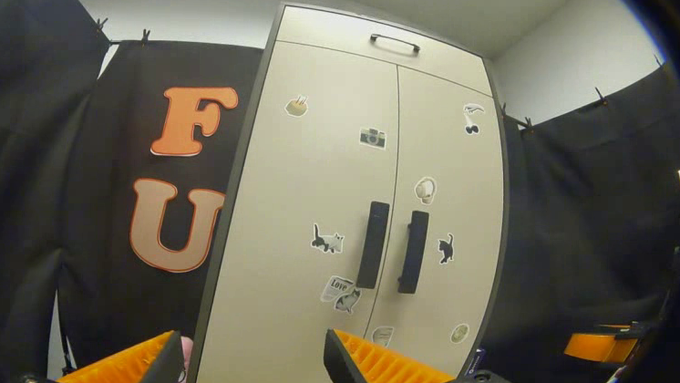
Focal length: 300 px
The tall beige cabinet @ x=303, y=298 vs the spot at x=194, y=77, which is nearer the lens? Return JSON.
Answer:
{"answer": "tall beige cabinet @ x=303, y=298"}
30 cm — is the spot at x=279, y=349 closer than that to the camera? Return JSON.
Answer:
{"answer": false}
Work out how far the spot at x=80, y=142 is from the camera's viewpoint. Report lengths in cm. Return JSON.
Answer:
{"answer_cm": 67.9}
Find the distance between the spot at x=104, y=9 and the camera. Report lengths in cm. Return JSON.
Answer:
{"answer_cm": 97.5}
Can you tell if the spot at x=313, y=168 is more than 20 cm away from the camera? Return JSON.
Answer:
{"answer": true}
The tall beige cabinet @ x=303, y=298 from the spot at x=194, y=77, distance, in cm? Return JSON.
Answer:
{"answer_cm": 94.9}
